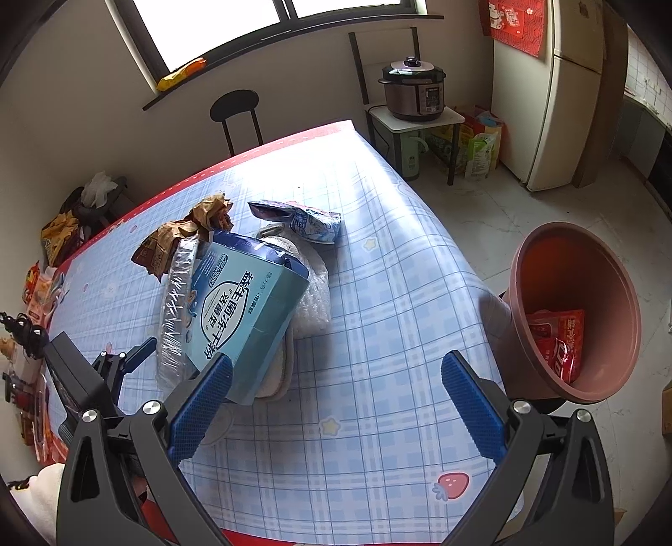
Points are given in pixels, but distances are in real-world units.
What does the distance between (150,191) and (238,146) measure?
2.005 feet

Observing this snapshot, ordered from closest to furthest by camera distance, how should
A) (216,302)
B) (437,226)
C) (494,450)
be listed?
(494,450)
(216,302)
(437,226)

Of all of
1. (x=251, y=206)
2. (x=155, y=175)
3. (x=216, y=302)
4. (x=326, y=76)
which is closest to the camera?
(x=216, y=302)

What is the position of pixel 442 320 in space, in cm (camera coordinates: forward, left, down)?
(19.9, -8.9, 3.4)

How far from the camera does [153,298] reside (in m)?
0.345

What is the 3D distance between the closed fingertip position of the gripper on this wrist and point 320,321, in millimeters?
100

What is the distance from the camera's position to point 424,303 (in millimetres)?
216

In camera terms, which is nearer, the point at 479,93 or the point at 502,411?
the point at 502,411

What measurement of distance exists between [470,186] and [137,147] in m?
1.862

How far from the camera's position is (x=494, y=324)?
0.739 feet

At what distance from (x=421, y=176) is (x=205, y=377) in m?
1.541

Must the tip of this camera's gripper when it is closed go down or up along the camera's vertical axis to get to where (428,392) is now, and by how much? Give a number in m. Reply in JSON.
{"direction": "down", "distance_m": 0.052}

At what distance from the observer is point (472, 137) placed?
3.580 feet

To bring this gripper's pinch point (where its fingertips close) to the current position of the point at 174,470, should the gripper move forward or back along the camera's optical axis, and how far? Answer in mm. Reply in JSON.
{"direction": "back", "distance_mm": 87}

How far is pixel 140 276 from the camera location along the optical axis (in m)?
0.385

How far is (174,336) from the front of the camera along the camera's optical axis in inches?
8.25

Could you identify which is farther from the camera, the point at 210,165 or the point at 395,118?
the point at 210,165

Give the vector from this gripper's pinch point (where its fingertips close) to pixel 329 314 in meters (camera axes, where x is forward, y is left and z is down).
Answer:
(0.109, 0.006, -0.004)

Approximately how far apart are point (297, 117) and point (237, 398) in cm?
137.1

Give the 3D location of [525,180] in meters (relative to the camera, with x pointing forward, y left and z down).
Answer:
(1.125, -1.118, -0.579)

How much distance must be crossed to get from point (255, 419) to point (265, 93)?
133.3 cm

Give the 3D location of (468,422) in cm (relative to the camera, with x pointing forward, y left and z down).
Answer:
(7.9, -5.2, 5.5)

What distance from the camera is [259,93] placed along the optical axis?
986mm

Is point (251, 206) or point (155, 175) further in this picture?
point (155, 175)

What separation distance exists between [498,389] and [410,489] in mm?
149

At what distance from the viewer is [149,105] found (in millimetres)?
794

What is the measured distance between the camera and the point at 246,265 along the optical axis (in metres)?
0.216
